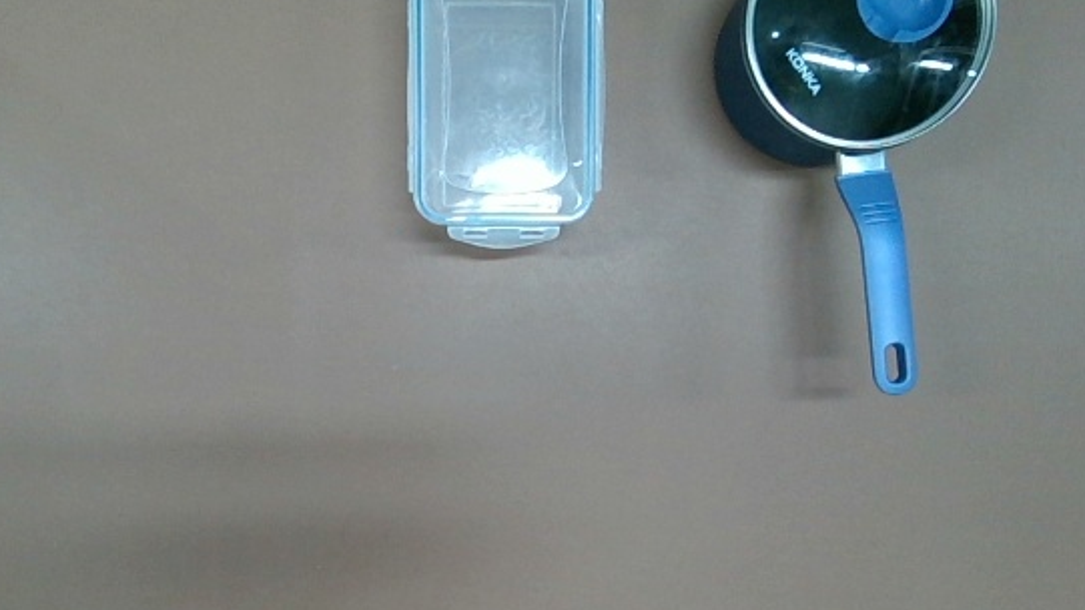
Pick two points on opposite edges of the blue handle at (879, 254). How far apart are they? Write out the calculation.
True size ≈ 16.1 cm
Edges: (864, 171), (906, 392)
Size in the image = √((906 − 864)² + (392 − 171)²) = 225 px
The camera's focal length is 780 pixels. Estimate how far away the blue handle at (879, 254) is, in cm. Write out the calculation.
Distance from the camera = focal length × true size / size in the image = 780 × 16.1 / 225 = 55.8 cm
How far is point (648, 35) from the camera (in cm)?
61.4
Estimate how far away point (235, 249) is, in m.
0.640
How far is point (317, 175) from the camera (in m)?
0.632
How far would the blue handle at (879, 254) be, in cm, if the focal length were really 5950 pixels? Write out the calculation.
Distance from the camera = focal length × true size / size in the image = 5950 × 16.1 / 225 = 425.8 cm
